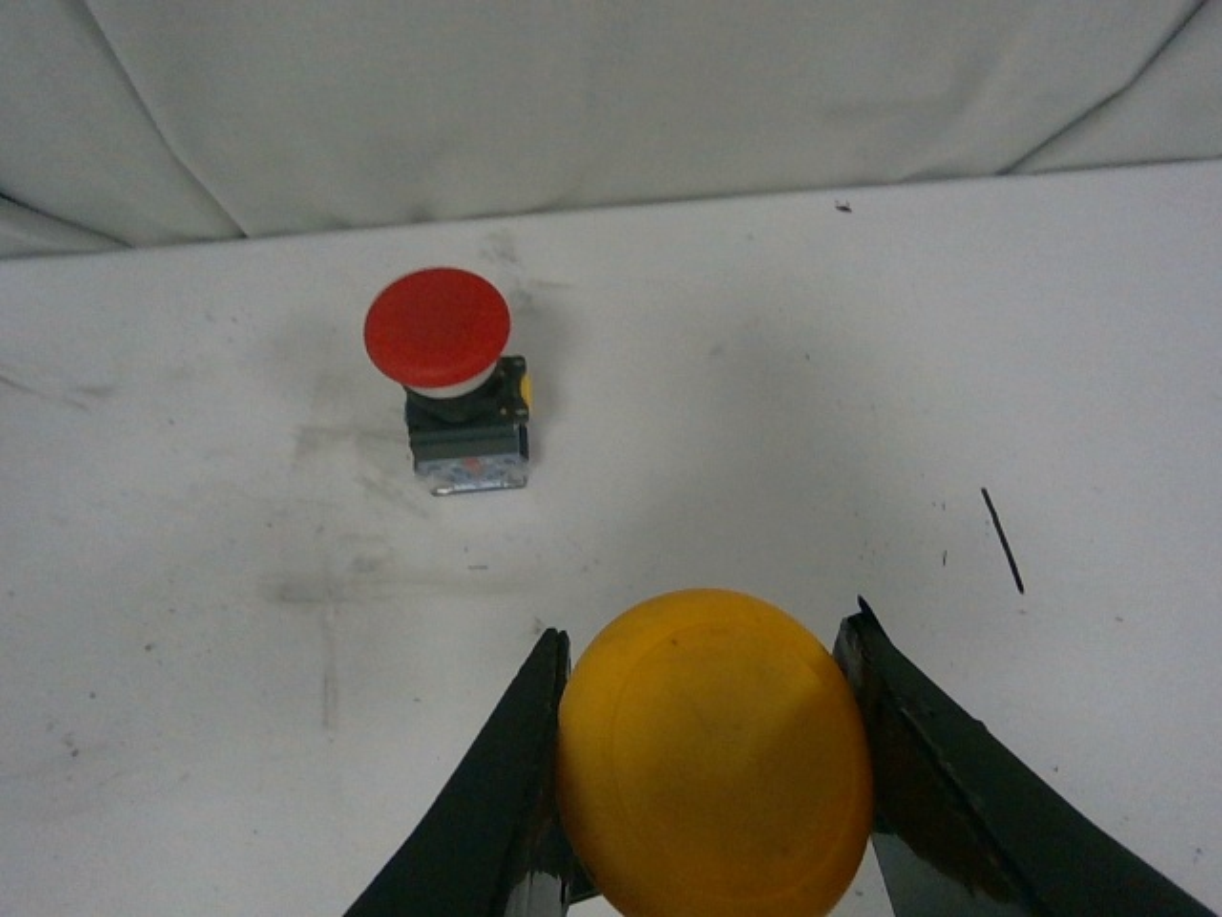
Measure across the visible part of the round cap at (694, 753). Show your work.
Physical size ≈ 3.4 cm
Edge pixels: (558, 753), (867, 753)
Size in the image = 867 - 558 = 309 px
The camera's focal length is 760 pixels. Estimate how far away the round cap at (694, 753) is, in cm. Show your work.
Depth = focal length * physical size / size in the image = 760 * 3.4 / 309 = 8.4 cm
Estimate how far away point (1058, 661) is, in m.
0.23
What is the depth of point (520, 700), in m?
0.08
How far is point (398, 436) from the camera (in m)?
0.27
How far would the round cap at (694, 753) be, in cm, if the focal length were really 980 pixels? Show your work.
Depth = focal length * physical size / size in the image = 980 * 3.4 / 309 = 10.8 cm
